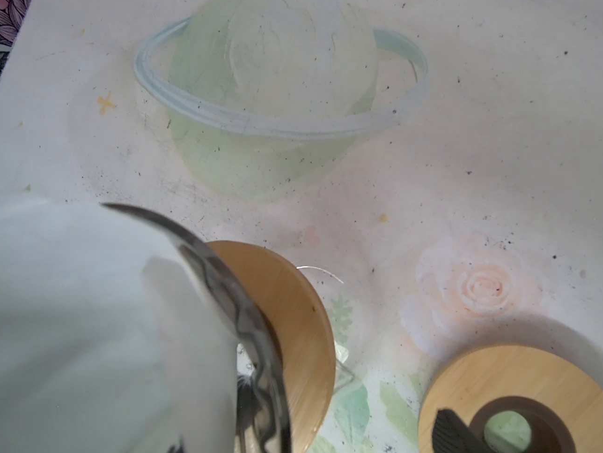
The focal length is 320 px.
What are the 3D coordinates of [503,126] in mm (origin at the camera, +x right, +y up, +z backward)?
(148, 68, -222)

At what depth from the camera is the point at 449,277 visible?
222 mm

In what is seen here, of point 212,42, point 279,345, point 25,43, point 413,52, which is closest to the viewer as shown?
point 279,345

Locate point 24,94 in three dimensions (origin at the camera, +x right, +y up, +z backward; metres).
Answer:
(-0.296, 0.132, -0.381)

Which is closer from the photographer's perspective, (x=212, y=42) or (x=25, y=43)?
(x=212, y=42)

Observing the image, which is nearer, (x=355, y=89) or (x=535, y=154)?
(x=535, y=154)

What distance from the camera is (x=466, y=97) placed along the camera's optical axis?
23.2 cm

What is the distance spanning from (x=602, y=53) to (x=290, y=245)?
0.849ft

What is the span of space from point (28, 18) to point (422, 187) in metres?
0.46

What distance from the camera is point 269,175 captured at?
0.911 feet

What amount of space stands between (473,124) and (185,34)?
273 mm

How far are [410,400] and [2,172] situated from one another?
46.9 cm

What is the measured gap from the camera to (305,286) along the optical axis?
13.5 cm

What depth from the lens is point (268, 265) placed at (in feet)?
0.45

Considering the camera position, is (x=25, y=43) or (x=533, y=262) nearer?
(x=533, y=262)

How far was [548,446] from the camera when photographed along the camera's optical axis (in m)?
0.17

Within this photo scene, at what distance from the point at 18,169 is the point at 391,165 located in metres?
0.39

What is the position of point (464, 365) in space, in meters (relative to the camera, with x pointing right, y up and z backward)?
(0.106, -0.084, -0.190)

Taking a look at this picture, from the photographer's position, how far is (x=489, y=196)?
0.22 meters

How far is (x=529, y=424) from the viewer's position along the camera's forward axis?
0.19m

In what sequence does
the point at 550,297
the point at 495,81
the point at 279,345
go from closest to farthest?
the point at 279,345 → the point at 550,297 → the point at 495,81

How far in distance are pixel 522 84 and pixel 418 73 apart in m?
0.07

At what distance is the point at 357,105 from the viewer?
259 mm
